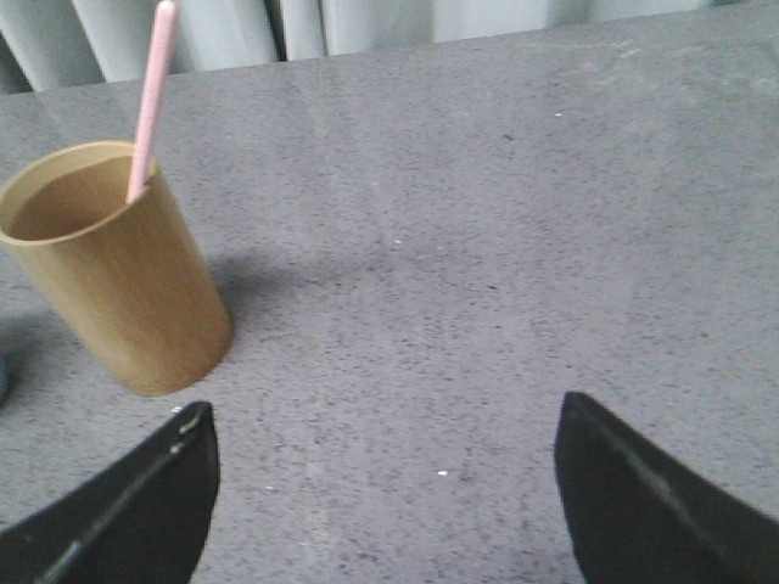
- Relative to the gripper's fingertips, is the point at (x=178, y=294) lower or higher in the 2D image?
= higher
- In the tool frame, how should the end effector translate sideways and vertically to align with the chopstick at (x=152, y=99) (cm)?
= left: 10.4 / up: 5.2
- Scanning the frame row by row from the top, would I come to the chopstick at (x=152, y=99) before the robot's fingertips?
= yes
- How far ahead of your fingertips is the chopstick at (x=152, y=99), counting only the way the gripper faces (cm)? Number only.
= 17.0
